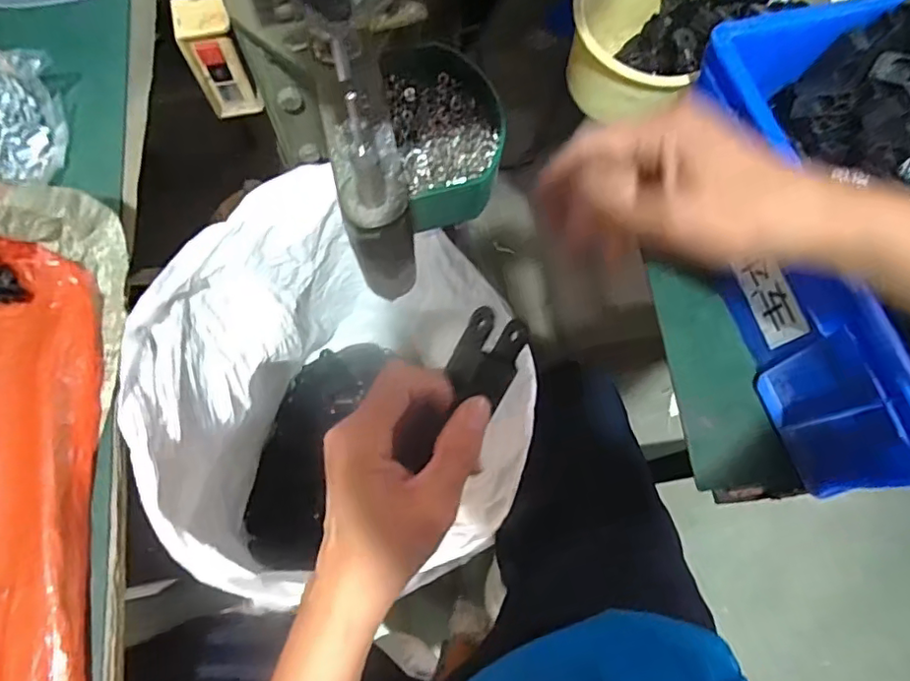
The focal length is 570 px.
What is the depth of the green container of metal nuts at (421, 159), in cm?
45.7
